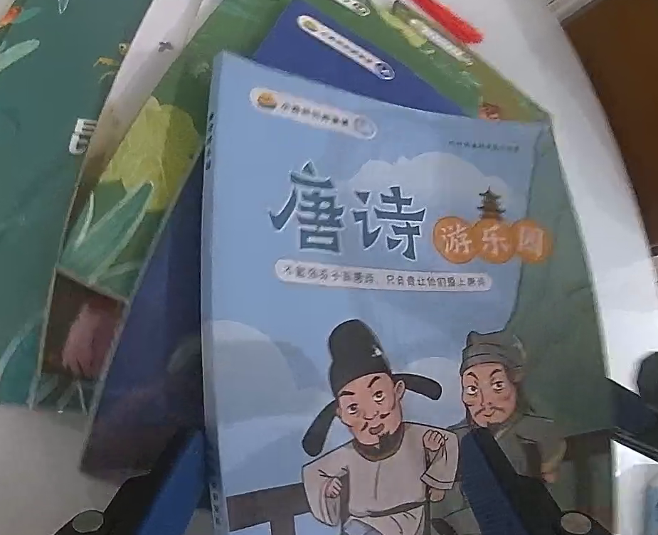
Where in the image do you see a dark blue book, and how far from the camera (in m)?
[152, 357], 0.118 m

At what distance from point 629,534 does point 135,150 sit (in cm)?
43.5

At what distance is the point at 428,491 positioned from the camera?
0.141 metres

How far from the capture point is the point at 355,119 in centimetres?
17.3

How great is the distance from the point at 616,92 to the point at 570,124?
0.521ft

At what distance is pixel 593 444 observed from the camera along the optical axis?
165 millimetres

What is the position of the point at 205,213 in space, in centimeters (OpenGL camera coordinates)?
(-3.8, 1.7, -13.1)

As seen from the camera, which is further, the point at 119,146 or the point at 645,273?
the point at 645,273

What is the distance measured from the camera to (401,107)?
0.631 feet

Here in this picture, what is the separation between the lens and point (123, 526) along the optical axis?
66 millimetres

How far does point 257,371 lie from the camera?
0.123 meters

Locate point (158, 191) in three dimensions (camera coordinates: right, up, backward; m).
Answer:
(-0.057, 0.026, -0.138)

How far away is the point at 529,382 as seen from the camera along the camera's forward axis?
16.7 centimetres

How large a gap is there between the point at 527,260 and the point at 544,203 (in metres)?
0.036

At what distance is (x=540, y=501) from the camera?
0.072 meters

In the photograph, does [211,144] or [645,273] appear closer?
[211,144]

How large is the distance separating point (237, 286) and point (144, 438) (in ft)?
0.171

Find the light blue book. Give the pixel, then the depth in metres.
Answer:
(380, 300), 0.153 metres
